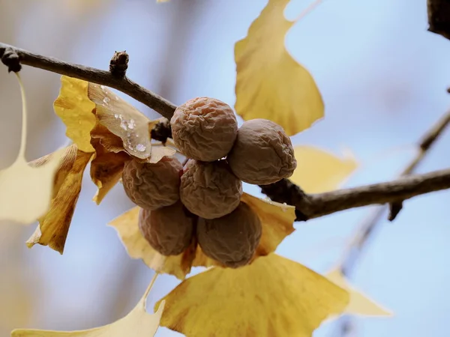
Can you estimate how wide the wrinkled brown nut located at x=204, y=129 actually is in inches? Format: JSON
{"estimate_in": 0.9}

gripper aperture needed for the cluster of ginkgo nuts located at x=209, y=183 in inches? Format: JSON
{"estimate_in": 2.3}

